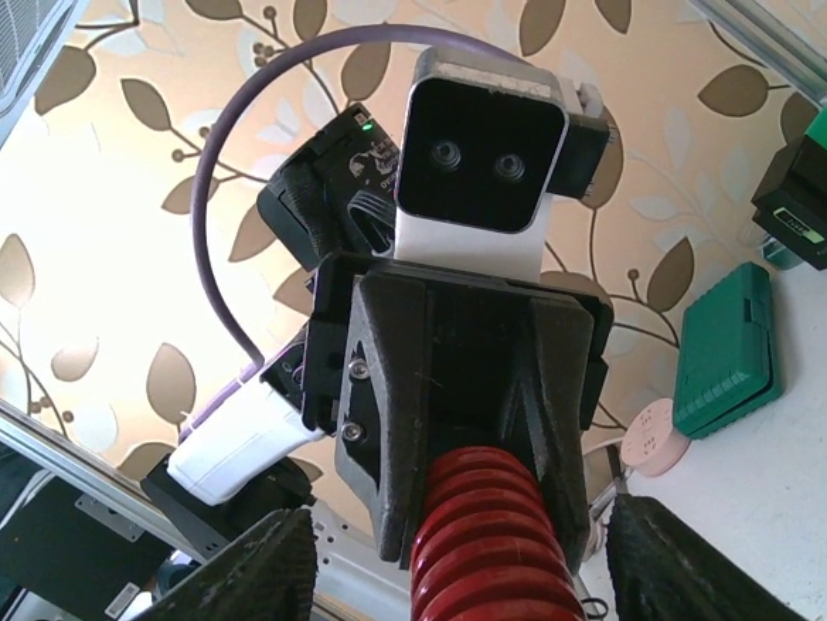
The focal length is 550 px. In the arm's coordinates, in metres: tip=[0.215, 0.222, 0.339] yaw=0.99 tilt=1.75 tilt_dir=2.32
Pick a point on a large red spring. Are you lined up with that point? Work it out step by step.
Large red spring: at (496, 603)
Going straight down, the gripper lands at: (456, 531)
Gap right in the picture ≈ 0.001 m
Gap up in the picture ≈ -0.016 m
Picture right, in the arm's axes = (cos(yaw), sin(yaw)) = (cos(0.99), sin(0.99)) = (0.549, 0.836)
Picture up, in the arm's axes = (-sin(yaw), cos(yaw)) = (-0.836, 0.549)
Move = gap right × picture right + gap up × picture up = 0.001 × (0.549, 0.836) + (-0.016) × (-0.836, 0.549) = (0.014, -0.008) m
Goal = tip + move = (0.215, 0.222) + (0.014, -0.008) = (0.229, 0.214) m
Distance to move = √(0.014² + (-0.008)²) = 0.016 m
Lined up (within 0.02 m)? 0.016 < 0.02, so yes
